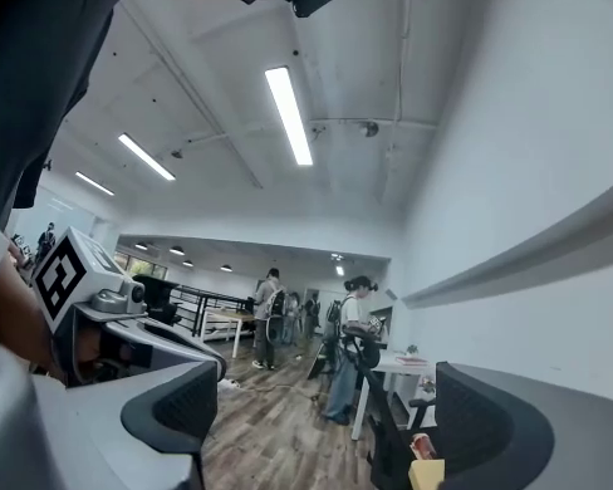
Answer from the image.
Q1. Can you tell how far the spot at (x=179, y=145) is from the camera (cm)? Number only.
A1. 294.7

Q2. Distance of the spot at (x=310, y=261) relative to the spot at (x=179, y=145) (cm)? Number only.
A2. 382.0

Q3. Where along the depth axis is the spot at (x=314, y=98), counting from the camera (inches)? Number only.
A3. 71.4

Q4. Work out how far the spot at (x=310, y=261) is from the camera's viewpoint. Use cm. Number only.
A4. 496.7

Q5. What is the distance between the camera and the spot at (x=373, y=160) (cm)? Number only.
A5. 245.5

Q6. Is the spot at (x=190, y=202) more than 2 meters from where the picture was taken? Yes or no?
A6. Yes

